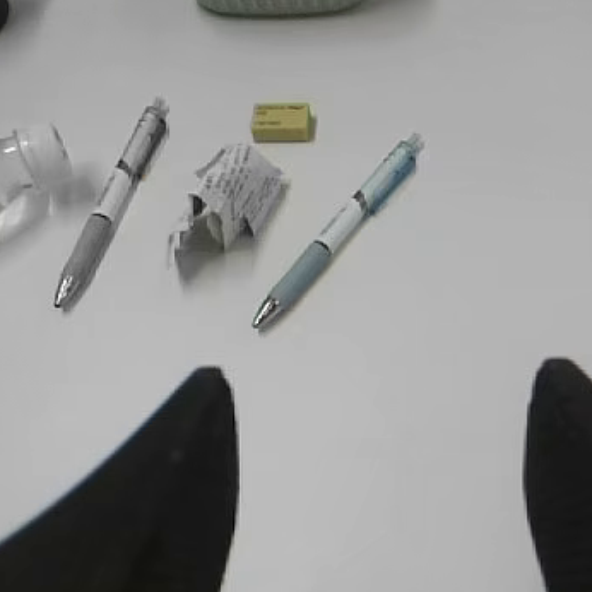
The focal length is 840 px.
If I want a cropped picture showing the blue-clip pen at 397,165 without the eraser, should I cut from the right or left side?
A. left
B. right
Answer:
A. left
If the image were rotated 180 degrees, which side of the grey pen at 151,130 would the blue-clip pen at 397,165 be on, right or left?
A. left
B. right
Answer:
A. left
If the eraser tows the grey pen at 151,130 behind it, which way is the pair heading in the image, right or left?
A. left
B. right
Answer:
B. right
